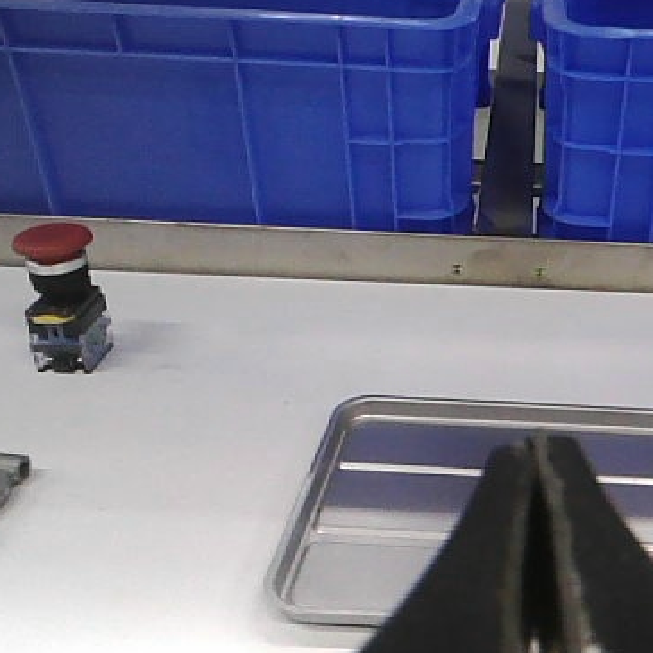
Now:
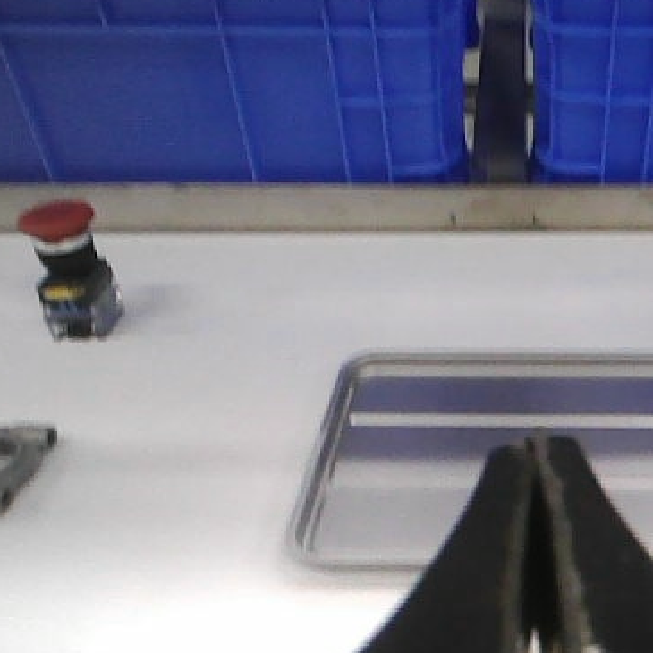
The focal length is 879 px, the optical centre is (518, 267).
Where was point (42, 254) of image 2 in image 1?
[35, 276]
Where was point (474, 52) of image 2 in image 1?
[485, 112]
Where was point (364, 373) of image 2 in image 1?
[357, 420]
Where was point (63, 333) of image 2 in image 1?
[48, 365]
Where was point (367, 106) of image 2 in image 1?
[377, 146]
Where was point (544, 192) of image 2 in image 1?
[550, 245]
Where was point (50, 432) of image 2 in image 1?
[23, 463]
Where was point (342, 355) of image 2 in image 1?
[336, 399]
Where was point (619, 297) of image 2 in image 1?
[626, 354]
